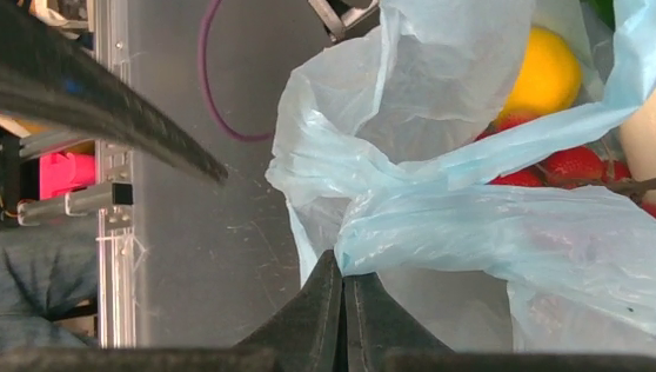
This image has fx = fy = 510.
Prompt: Let me know the depth of the yellow fruit @ [546, 74]. Answer in centimetres. A rough figure will do.
Response: 36 centimeters

Prompt: What's the depth to pixel [55, 236] (centimetres)? A rough figure will do.
Response: 95 centimeters

Prompt: Determine whether pixel [225, 294] is positioned farther from the camera than pixel [193, 150].
Response: Yes

Prompt: How far into the scene is pixel [613, 361], counting from the camera (centimetres)? A rough figure will do.
Response: 3 centimeters

Prompt: Which is nearer to the camera, would you say: pixel [125, 266] or pixel [372, 339]?
Response: Pixel [372, 339]

